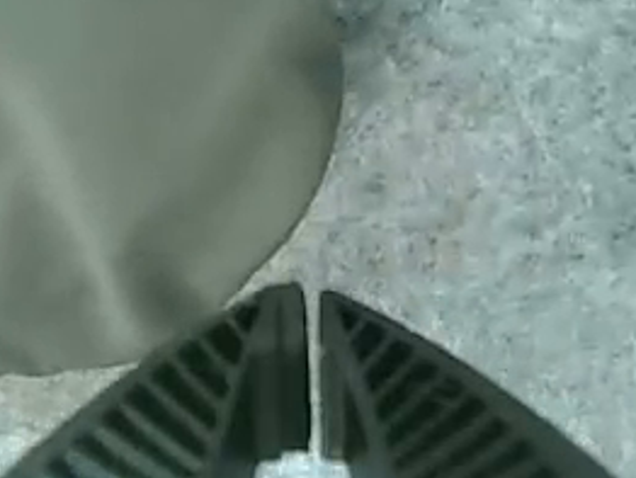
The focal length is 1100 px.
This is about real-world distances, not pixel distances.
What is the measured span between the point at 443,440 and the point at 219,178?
0.258ft

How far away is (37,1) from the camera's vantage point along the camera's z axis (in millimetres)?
155

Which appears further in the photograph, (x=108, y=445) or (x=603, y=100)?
(x=603, y=100)

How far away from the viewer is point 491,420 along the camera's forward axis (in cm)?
10.9

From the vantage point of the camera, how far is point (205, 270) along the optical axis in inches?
7.25

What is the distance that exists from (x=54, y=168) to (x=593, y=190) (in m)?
0.103

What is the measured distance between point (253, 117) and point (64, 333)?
48mm

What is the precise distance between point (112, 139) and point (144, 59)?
0.043ft

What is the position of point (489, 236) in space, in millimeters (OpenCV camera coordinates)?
(33, 0, 215)

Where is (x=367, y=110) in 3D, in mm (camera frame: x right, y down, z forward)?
(10, -25, 210)

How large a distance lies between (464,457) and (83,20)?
0.288ft

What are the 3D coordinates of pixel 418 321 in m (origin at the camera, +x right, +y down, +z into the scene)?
(0.020, 0.016, 0.218)

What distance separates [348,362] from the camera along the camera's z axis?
4.77 inches

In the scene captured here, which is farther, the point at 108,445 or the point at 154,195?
the point at 154,195

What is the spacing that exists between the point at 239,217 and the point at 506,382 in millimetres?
72

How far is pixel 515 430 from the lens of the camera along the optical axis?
0.107m

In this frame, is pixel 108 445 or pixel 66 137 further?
pixel 66 137

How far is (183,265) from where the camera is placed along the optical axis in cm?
18.1

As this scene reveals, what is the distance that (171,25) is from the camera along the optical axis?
162mm

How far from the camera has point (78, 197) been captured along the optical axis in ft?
0.553

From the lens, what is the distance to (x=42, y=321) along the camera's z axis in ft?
0.603
